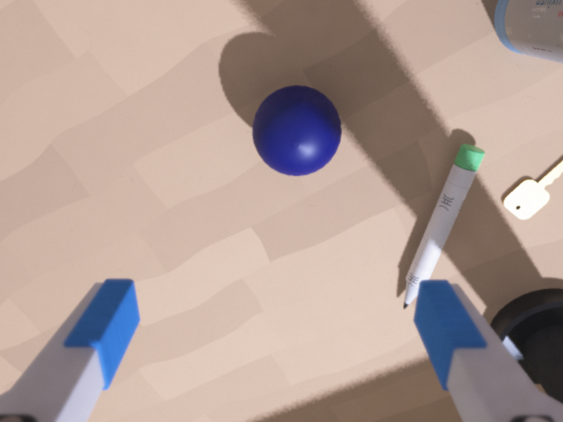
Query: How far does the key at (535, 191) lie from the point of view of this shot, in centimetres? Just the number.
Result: 31.1
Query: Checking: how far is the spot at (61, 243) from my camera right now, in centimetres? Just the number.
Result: 34.7
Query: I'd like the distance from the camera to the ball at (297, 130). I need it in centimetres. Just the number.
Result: 24.3
